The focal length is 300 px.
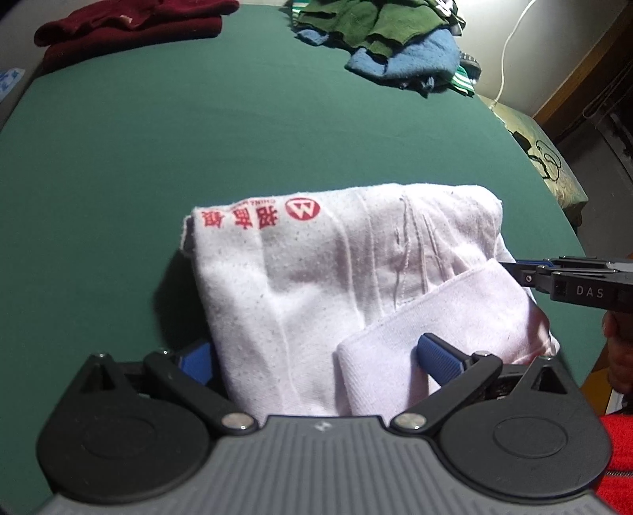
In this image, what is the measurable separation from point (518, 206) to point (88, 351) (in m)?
0.454

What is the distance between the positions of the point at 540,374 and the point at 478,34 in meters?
0.982

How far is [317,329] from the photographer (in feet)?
0.477

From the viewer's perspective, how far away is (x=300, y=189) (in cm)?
22.2

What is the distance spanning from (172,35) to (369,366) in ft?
1.480

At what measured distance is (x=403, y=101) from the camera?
343 millimetres

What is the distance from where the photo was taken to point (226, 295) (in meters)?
0.124

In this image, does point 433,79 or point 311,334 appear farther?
point 433,79

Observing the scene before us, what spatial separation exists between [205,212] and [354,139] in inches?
7.37

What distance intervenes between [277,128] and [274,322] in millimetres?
191

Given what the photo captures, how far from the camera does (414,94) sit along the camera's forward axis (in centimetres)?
36.6

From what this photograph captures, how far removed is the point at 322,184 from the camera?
0.759 ft

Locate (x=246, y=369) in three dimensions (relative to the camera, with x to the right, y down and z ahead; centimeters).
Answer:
(-3.4, 4.5, 11.8)

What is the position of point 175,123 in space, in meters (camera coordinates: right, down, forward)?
(-0.134, -0.125, 0.218)

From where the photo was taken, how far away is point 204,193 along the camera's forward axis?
0.643ft

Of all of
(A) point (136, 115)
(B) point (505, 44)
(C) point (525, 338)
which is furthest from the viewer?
(B) point (505, 44)

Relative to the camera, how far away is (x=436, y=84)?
394 millimetres

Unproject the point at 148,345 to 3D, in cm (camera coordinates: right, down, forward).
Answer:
(-10.1, 4.6, 14.2)

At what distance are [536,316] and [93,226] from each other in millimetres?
334

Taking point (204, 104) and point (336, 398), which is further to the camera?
point (204, 104)

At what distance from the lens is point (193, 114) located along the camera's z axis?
0.228 metres

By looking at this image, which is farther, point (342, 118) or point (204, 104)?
point (342, 118)

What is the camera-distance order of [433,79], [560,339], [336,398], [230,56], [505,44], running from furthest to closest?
[505,44]
[433,79]
[230,56]
[560,339]
[336,398]
